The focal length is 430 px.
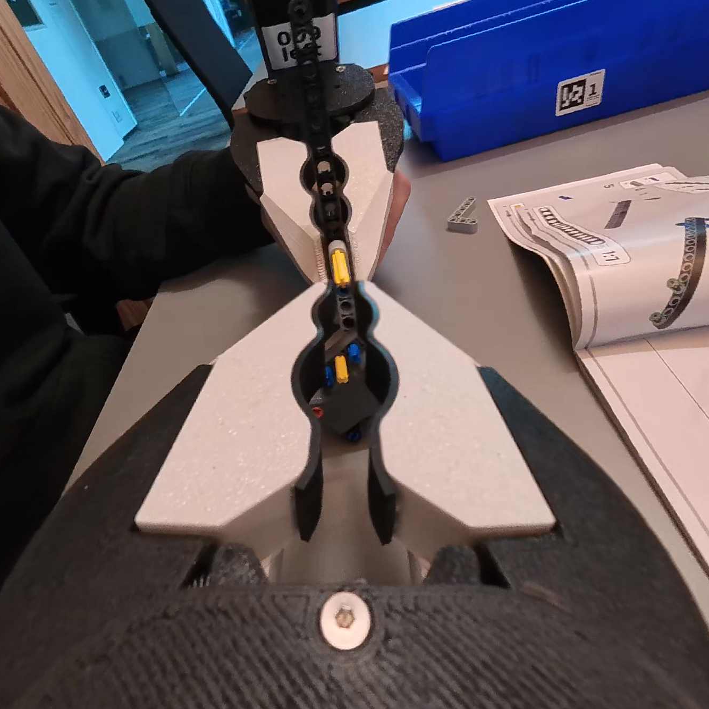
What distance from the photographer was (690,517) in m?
0.154

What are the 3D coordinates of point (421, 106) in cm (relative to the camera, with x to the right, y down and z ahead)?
(6.0, -22.4, 36.9)

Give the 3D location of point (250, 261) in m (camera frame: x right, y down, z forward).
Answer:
(-0.091, -0.083, 0.368)

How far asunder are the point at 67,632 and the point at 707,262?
0.238m

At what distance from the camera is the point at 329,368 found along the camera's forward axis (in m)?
0.168

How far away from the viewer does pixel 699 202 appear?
0.233 m

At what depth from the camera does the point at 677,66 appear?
1.208ft

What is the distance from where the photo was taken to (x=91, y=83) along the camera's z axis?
3.941 metres

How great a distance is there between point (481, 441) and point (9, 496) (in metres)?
0.282

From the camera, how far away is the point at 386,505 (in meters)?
0.075

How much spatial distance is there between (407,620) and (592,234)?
0.237m

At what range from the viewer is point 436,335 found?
0.105m

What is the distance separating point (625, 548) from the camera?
64 millimetres

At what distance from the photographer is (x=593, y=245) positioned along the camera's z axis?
210 mm

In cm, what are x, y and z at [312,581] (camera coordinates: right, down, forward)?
(-1.6, 8.6, 17.1)

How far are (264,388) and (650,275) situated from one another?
18.3cm
